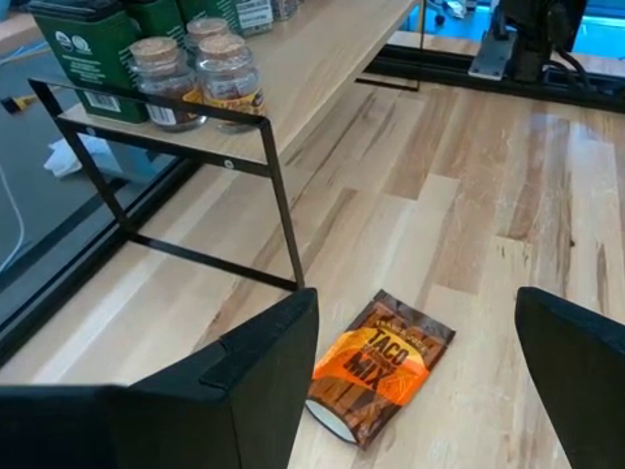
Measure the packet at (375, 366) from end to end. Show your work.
Real size: about 12.6 cm
Edges: (325, 426), (421, 313)
Size in pixels = sqrt((421 - 325)^2 + (426 - 313)^2) = 148 px
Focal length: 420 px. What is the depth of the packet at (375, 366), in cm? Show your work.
Distance from the camera = focal length * real size / size in pixels = 420 * 12.6 / 148 = 35.8 cm
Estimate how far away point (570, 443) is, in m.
0.08
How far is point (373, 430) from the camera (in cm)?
29.7
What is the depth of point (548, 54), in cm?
60.3
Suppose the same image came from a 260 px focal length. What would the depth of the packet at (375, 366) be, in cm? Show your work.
Distance from the camera = focal length * real size / size in pixels = 260 * 12.6 / 148 = 22.1 cm
